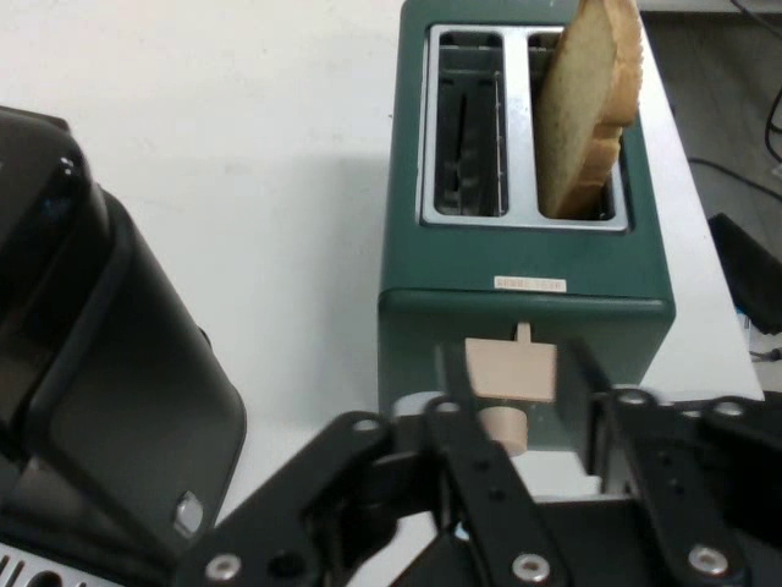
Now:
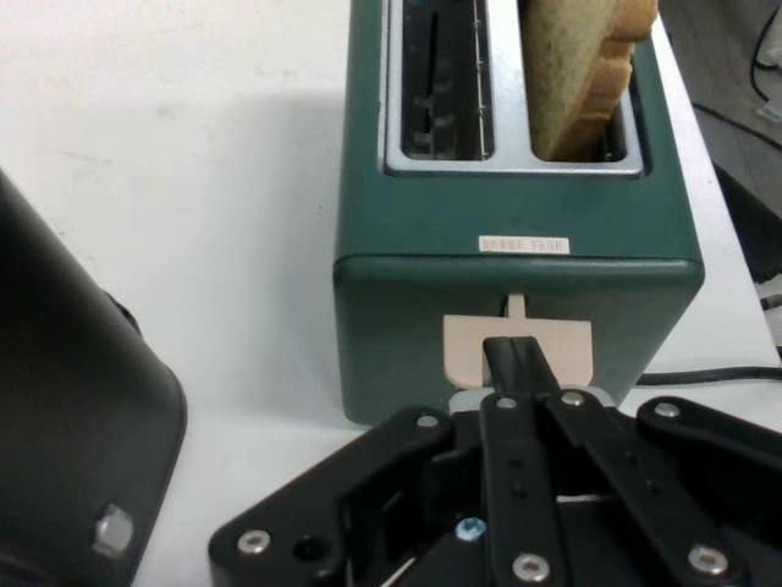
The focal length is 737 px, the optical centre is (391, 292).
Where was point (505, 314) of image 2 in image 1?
[515, 339]
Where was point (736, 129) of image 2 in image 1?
[751, 188]
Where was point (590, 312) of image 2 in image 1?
[584, 340]
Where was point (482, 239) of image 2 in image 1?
[496, 278]
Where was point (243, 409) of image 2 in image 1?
[293, 421]
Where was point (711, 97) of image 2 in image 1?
[728, 158]
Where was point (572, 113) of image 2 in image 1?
[572, 180]
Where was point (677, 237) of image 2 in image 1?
[654, 281]
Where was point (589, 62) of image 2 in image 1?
[585, 142]
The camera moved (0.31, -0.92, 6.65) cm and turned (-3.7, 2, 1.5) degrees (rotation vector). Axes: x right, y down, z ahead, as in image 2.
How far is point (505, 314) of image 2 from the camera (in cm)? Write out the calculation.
Same point in image 1: (515, 339)
Lens distortion: small
With the camera's turn undone = (515, 339) rotated by (3.7, -2, -1.5) degrees = (489, 288)
Disparity in y = 288 - 314 = -26 px
Pixels from centre = 288 - 292 = -4 px
Depth = (focal length * move down - pixels from centre * move ahead) / disparity = (737 * (-0.92) - (-4) * 6.65) / (-26) = (-678.04 - (-26.6)) / (-26) = -651.44 / (-26) = 25.1 cm
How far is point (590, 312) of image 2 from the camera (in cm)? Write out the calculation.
Same point in image 1: (584, 340)
Lens distortion: small
With the camera's turn undone = (584, 340) rotated by (3.7, -2, -1.5) degrees = (557, 287)
Disparity in x = 557 - 590 = -33 px
Pixels from centre = 557 - 391 = 166 px
Depth = (focal length * move right - pixels from centre * move ahead) / disparity = (737 * 0.31 - 166 * 6.65) / (-33) = (228.47 - 1103.9) / (-33) = -875.43 / (-33) = 26.5 cm
